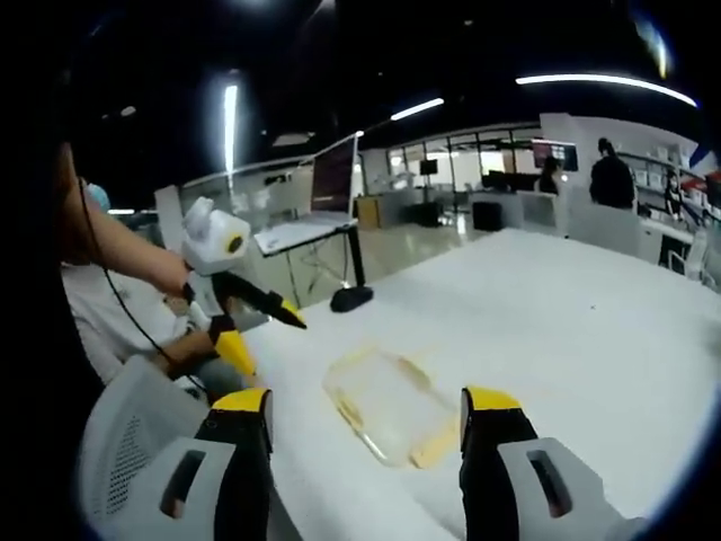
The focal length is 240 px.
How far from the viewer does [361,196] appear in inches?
204.45

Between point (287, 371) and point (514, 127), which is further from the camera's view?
point (514, 127)

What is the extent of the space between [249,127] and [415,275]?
442.9 cm

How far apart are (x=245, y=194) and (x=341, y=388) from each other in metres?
5.38

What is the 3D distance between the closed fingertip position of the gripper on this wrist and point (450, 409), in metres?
0.17

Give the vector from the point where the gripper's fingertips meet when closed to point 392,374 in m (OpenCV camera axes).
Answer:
(0.028, 0.080, 0.186)

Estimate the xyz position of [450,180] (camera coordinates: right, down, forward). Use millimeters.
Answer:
(1862, -2117, 4668)

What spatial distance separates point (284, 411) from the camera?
10.51 inches

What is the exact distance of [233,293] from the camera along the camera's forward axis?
288 mm

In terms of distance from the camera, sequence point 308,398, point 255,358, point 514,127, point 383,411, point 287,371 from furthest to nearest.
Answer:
1. point 514,127
2. point 255,358
3. point 287,371
4. point 308,398
5. point 383,411

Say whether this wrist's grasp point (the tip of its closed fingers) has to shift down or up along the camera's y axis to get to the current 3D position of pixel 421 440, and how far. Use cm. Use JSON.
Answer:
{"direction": "down", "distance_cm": 11.9}

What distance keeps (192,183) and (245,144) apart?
63.25 inches

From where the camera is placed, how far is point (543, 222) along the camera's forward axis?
1.72 metres

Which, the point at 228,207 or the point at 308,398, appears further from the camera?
the point at 228,207

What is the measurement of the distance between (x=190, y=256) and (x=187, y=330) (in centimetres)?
55.4

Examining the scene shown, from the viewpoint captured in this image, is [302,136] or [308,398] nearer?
[308,398]

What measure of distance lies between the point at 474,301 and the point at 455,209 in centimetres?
493.4

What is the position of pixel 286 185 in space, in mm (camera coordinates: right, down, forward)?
(-1734, -2061, 4837)

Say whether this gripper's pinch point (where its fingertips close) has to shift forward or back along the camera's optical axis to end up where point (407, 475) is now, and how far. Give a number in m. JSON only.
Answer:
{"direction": "forward", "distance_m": 0.044}

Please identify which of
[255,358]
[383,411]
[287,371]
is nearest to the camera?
[383,411]

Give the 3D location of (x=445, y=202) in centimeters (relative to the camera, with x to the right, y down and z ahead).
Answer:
(178.5, -166.9, 487.3)

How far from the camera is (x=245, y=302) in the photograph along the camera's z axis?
0.966 ft

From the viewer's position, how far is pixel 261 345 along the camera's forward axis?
417 millimetres

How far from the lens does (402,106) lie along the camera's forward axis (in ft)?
12.25

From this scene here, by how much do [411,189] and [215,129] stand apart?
13.794ft

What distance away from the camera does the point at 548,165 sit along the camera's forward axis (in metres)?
1.90

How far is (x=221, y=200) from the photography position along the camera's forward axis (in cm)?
438.1
